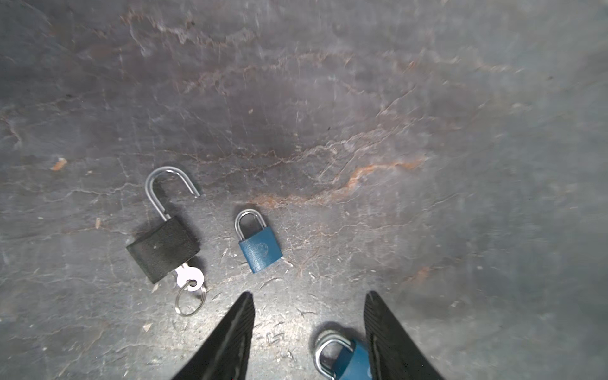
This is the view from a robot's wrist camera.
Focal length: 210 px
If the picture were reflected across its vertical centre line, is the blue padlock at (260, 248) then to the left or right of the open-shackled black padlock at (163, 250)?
left
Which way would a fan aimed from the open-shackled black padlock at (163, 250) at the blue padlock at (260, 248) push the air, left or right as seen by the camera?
right
